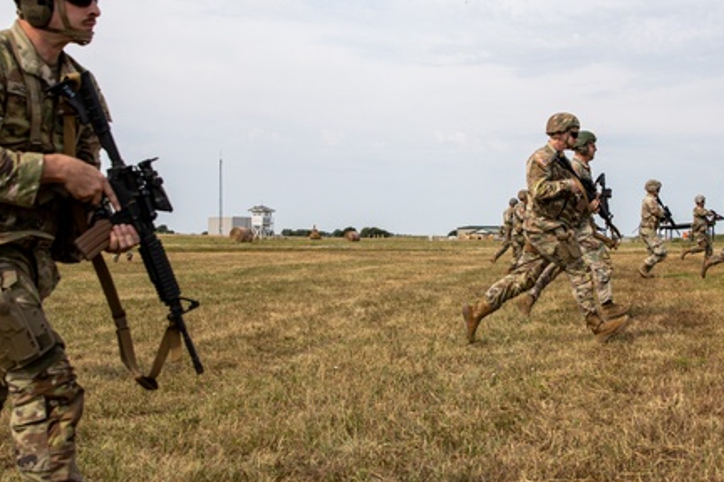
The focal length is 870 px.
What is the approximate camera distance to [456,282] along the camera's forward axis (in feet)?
67.9

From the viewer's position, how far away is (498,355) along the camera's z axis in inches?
349

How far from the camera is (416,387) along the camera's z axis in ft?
23.8

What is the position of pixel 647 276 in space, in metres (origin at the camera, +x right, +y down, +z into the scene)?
(6.60, 0.84, 19.50)

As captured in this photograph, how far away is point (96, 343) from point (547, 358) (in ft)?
18.2

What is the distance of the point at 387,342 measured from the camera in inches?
396

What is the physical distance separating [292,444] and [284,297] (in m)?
11.5

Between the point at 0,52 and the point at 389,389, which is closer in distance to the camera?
the point at 0,52

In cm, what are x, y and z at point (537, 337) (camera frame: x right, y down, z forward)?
(206, 111, 1003)

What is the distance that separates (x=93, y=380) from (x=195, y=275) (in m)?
17.1

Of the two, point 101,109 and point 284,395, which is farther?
point 284,395

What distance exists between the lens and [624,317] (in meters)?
9.20

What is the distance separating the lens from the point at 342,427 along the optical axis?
6.02 meters

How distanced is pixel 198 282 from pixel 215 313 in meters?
8.13

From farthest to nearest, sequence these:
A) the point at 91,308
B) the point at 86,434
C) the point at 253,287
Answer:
the point at 253,287 > the point at 91,308 > the point at 86,434

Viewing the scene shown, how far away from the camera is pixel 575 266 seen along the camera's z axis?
999cm

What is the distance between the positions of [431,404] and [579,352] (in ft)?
9.12

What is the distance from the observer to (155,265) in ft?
14.0

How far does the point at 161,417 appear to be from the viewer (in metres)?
6.65

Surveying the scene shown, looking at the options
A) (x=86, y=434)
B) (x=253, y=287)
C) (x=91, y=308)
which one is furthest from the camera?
(x=253, y=287)

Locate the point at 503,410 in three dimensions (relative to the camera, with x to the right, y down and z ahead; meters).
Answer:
(1.02, 1.20, 6.21)

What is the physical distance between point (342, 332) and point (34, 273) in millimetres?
7345

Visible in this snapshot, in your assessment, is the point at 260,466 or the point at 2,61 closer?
the point at 2,61
